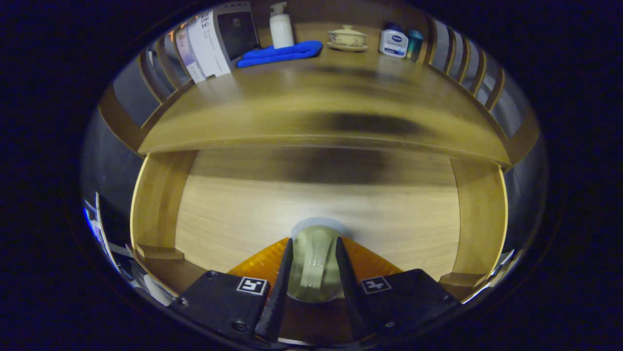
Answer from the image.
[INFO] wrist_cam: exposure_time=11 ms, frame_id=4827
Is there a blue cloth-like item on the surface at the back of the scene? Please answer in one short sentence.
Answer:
Yes, a blue cloth-like item is lying there.
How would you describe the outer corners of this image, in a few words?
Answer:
Very dark, with heavy fisheye vignetting.
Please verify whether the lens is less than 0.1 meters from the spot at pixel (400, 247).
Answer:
no
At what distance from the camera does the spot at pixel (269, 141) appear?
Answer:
0.11 meters
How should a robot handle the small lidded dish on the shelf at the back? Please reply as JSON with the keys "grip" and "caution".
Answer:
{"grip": "Hold the body gently from both sides and keep it level.", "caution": "The lid may be loose, so avoid tilting the dish."}
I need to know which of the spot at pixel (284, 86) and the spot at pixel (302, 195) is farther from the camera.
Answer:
the spot at pixel (302, 195)
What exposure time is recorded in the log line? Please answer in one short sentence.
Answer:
The recorded exposure time is 11 ms.
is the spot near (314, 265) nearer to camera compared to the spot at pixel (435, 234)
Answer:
yes
